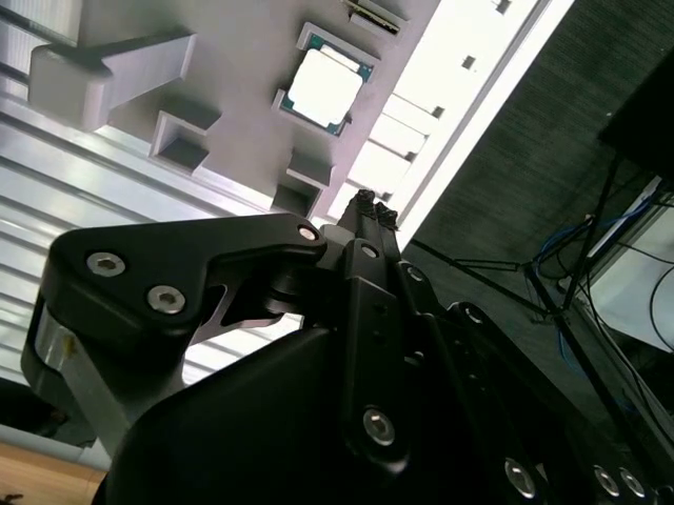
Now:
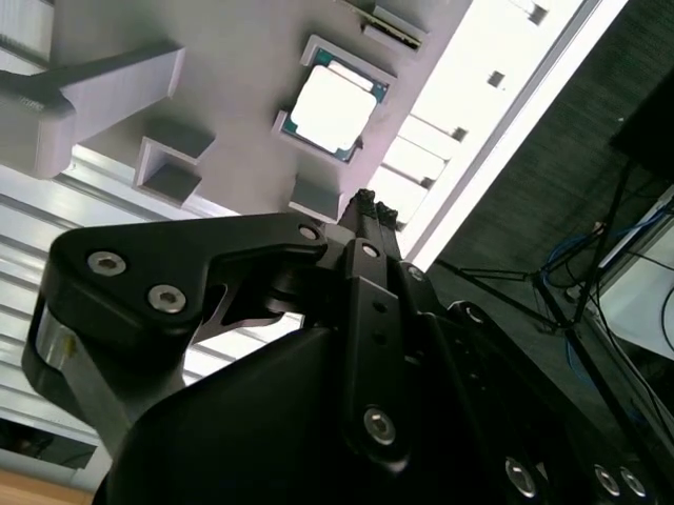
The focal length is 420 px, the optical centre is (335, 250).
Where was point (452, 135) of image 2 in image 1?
[431, 113]
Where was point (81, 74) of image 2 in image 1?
[115, 49]
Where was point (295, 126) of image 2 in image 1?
[292, 103]
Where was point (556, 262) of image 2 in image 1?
[547, 253]
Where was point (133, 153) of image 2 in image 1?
[148, 128]
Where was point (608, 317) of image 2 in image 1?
[598, 307]
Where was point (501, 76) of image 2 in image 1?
[473, 59]
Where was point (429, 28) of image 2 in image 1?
[408, 17]
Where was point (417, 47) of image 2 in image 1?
[396, 32]
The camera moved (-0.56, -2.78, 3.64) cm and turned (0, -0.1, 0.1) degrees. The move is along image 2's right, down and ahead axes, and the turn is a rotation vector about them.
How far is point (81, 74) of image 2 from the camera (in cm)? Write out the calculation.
Match in image 1: (115, 49)
Lens distortion: small
With the camera's turn undone = (115, 49) rotated by (0, 0.1, -0.1) degrees = (116, 50)
Parallax in x = 116 − 81 = 35 px
Pixels from centre = 116 − 335 = -219 px
Depth = (focal length × move right − pixels from centre × move ahead) ÷ parallax = (420 × (-0.56) − (-219) × 3.64) ÷ 35 = (-235.2 − (-797.16)) ÷ 35 = 561.96 ÷ 35 = 16.1 cm
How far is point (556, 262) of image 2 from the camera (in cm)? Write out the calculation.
Match in image 1: (547, 253)
Lens distortion: small
With the camera's turn undone = (547, 253) rotated by (0, 0.1, -0.1) degrees = (548, 253)
Parallax in y = 253 − 262 = -9 px, too small to triangulate
Depth by eye ≈ 121.0 cm
